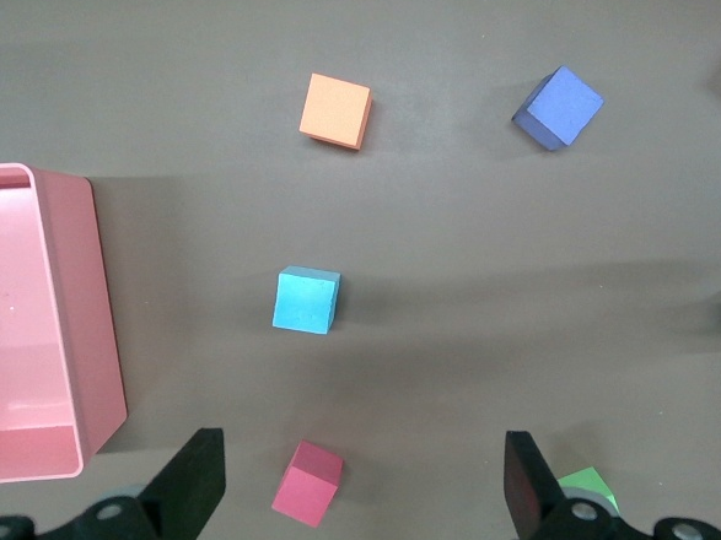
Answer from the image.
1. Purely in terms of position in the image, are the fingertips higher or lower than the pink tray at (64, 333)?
lower
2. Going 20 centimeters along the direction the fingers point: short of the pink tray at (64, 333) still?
yes
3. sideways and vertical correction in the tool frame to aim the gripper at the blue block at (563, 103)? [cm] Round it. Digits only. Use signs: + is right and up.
18, 20
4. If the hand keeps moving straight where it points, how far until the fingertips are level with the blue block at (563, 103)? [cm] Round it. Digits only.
34
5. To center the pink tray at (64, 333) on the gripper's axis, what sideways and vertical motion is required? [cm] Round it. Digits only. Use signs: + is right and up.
-32, -4
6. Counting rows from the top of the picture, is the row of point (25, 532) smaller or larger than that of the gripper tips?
larger
